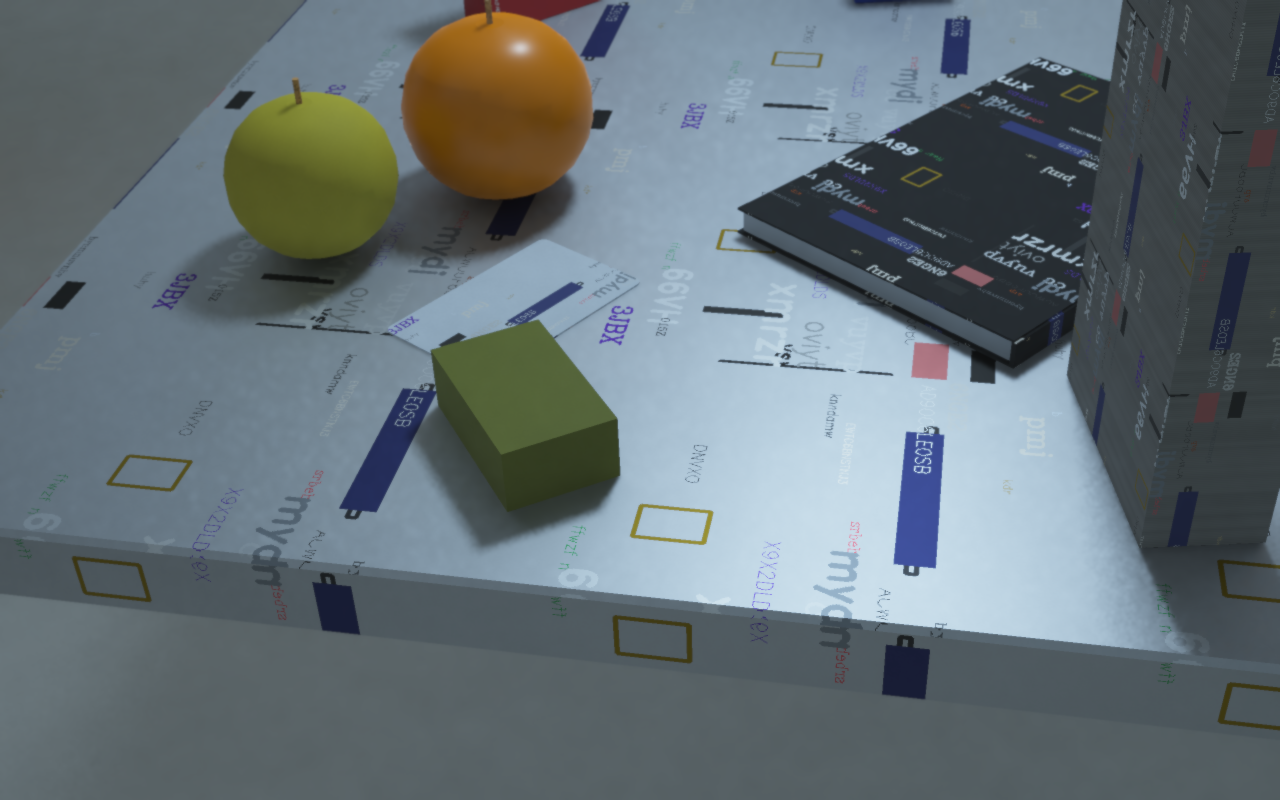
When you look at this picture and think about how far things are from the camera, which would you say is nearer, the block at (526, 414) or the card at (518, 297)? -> block
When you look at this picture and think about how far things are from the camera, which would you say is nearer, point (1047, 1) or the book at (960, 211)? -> book at (960, 211)
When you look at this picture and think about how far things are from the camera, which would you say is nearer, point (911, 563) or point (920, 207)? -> point (911, 563)
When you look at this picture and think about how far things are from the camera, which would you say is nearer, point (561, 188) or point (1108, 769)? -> point (561, 188)
